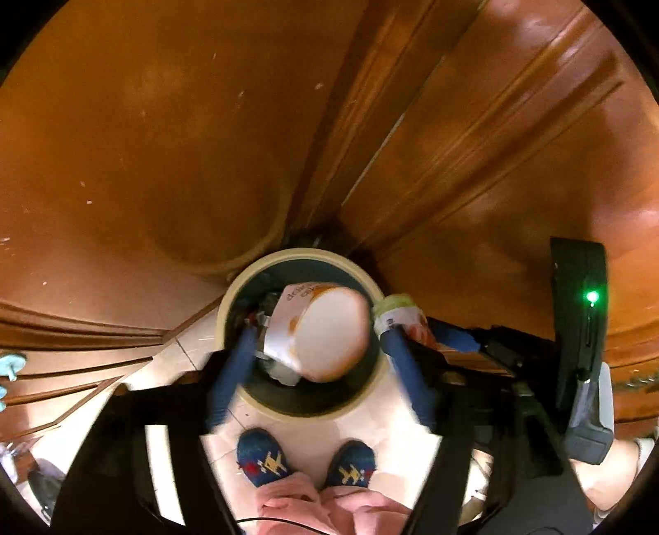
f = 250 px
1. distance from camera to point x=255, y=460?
roughly 37.4 centimeters
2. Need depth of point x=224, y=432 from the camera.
roughly 42.2 centimeters
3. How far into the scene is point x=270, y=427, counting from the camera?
roughly 44.8 centimeters
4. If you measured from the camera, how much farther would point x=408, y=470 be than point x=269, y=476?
roughly 10.5 centimeters
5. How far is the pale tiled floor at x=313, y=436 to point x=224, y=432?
roughly 19.2 centimeters
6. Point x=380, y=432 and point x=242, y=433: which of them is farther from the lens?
point x=380, y=432
